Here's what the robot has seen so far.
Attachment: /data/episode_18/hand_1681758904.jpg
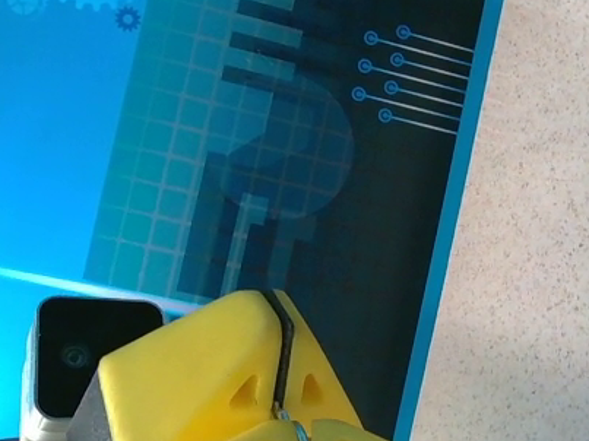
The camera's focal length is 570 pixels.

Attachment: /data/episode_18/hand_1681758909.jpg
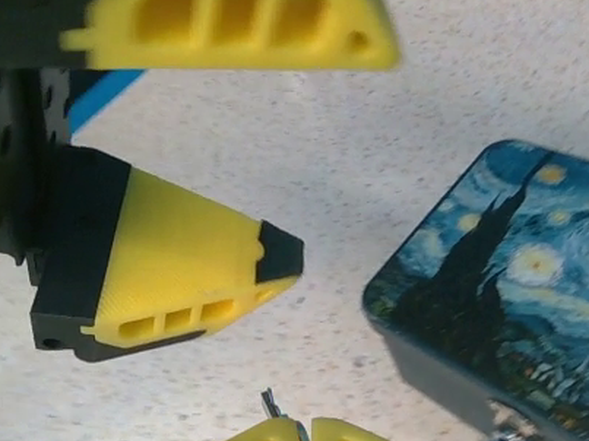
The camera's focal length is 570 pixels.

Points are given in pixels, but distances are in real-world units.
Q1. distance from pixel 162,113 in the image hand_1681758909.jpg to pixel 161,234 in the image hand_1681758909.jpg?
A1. 0.463 m

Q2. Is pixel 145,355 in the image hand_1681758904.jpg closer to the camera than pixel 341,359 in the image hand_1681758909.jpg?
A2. yes

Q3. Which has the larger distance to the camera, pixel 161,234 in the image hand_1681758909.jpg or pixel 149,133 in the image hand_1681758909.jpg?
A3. pixel 149,133 in the image hand_1681758909.jpg

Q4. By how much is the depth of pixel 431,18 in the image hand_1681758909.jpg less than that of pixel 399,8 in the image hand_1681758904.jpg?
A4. 0.184 m

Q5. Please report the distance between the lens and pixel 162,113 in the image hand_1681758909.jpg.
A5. 0.605 m

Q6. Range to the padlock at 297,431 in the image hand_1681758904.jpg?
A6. 0.085 m

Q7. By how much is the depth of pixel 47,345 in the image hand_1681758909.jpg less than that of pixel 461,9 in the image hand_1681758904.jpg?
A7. 0.587 m

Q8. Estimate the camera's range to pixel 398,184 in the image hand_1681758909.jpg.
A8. 0.419 m

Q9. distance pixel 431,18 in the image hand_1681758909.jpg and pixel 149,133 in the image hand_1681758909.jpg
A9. 0.300 m

